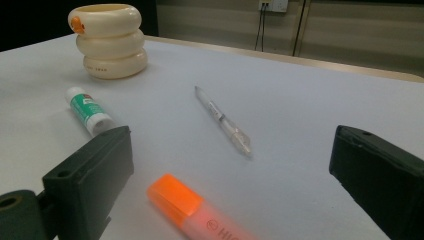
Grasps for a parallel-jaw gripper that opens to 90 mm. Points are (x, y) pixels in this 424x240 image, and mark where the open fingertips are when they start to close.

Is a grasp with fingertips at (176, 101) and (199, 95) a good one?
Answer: No

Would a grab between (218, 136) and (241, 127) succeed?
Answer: Yes

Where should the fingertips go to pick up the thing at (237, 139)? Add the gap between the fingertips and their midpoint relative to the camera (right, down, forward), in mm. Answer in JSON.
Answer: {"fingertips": [[204, 120], [229, 113]], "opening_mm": 31, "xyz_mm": [7, -3, 253]}

